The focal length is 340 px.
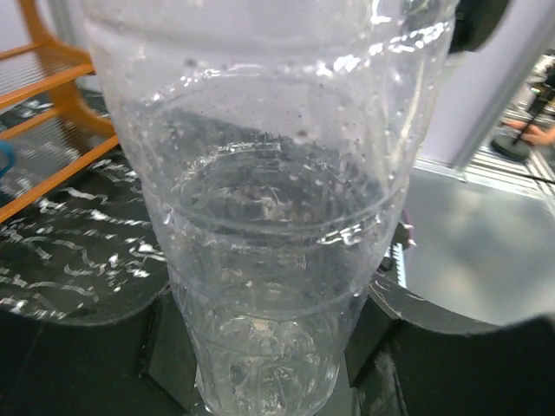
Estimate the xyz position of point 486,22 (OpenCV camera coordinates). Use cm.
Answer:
(21.8, -19.8, 35.2)

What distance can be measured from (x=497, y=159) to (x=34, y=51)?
1.117 metres

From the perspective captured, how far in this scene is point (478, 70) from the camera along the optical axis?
69.0 cm

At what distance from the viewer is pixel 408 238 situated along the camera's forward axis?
64.3cm

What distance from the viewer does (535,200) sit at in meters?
0.819

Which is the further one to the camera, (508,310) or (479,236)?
(479,236)

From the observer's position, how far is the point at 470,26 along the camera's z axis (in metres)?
0.354

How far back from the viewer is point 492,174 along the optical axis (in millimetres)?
862

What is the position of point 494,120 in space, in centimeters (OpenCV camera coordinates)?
(47.9, -20.2, 74.2)

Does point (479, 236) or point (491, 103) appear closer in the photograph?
point (479, 236)

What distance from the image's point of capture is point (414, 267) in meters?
0.599

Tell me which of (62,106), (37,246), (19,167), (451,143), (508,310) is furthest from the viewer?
(451,143)

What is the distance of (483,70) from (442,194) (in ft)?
0.882

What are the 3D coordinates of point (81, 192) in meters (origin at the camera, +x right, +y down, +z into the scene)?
(-0.352, -0.033, 0.599)

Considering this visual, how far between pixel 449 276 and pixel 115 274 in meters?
0.554

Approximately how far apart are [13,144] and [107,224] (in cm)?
30.1

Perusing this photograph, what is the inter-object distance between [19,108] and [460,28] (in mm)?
865

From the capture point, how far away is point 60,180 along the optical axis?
0.590 meters

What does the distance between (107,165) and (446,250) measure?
26.68 inches

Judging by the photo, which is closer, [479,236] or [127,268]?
[127,268]

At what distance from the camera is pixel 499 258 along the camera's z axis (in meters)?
0.651

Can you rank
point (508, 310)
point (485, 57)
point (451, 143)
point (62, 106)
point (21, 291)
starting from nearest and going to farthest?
point (21, 291), point (508, 310), point (485, 57), point (62, 106), point (451, 143)

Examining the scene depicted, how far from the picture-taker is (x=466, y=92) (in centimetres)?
72.4
